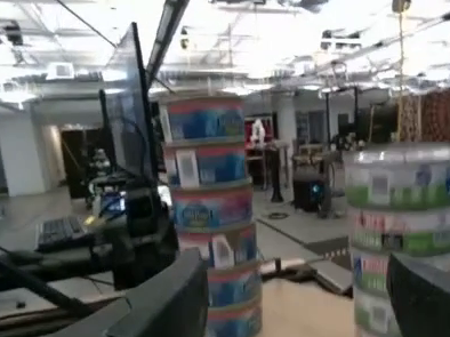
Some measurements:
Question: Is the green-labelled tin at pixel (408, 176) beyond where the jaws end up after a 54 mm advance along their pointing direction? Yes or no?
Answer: Yes.

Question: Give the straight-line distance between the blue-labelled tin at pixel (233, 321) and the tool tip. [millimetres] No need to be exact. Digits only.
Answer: 292

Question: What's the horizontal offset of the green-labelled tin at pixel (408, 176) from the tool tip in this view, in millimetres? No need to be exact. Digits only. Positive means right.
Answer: 79

